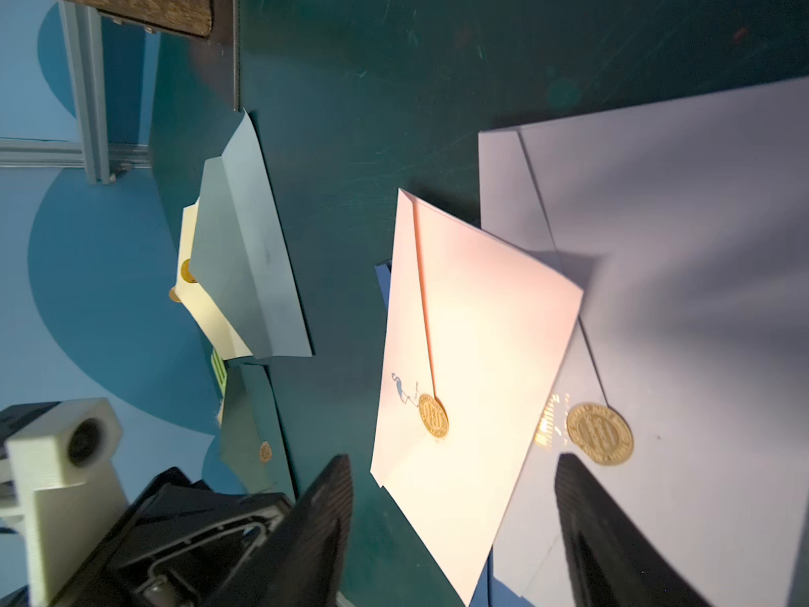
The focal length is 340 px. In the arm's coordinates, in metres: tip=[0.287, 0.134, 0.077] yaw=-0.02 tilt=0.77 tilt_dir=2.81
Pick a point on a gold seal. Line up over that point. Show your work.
Gold seal: at (599, 431)
Going straight down, the gripper lands at: (562, 380)
Error right in the picture ~ 0.017 m
Error up in the picture ~ -0.016 m
Picture right, in the arm's axes = (cos(yaw), sin(yaw)) = (cos(-0.02), sin(-0.02)) = (1.000, -0.020)
Picture up, in the arm's axes = (-sin(yaw), cos(yaw)) = (0.020, 1.000)
Move = error right * picture right + error up * picture up = 0.017 * (1.000, -0.020) + (-0.016) * (0.020, 1.000) = (0.017, -0.016) m
Target = tip + move = (0.287, 0.134) + (0.017, -0.016) = (0.304, 0.118) m
Length of the move = sqrt(0.017**2 + (-0.016)**2) = 0.023 m
Lined up before the move (within 0.02 m)? 0.023 >= 0.02, so no
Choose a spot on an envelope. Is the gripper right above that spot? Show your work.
Envelope: at (481, 306)
Going straight down, the gripper lands at: (562, 380)
Error right in the picture ~ -0.043 m
Error up in the picture ~ 0.021 m
Picture right, in the arm's axes = (cos(yaw), sin(yaw)) = (cos(-0.02), sin(-0.02)) = (1.000, -0.020)
Picture up, in the arm's axes = (-sin(yaw), cos(yaw)) = (0.020, 1.000)
Move = error right * picture right + error up * picture up = -0.043 * (1.000, -0.020) + 0.021 * (0.020, 1.000) = (-0.043, 0.022) m
Target = tip + move = (0.287, 0.134) + (-0.043, 0.022) = (0.244, 0.156) m
Length of the move = sqrt((-0.043)**2 + 0.022**2) = 0.048 m
Lined up (within 0.02 m)? 0.048 >= 0.02, so no
